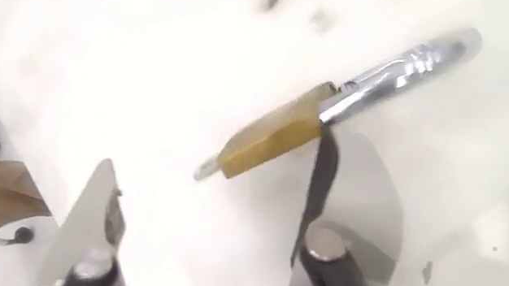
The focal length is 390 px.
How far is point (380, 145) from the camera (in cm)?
13.9
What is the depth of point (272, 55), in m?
0.17
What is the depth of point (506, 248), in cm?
11.7
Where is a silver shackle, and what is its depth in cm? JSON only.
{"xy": [411, 70], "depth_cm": 13.0}
